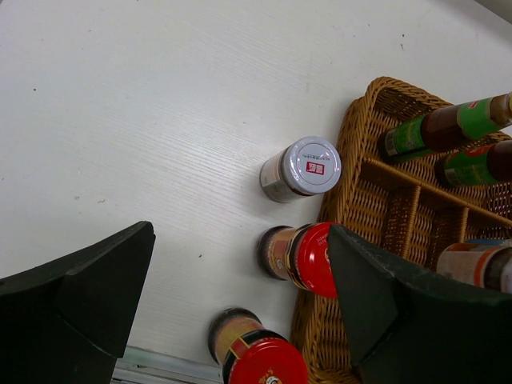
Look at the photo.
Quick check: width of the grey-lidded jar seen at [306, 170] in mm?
Around 55 millimeters
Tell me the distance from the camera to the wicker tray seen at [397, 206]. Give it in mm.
Around 432 millimeters
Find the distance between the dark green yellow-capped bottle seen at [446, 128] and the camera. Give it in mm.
Around 348 millimeters
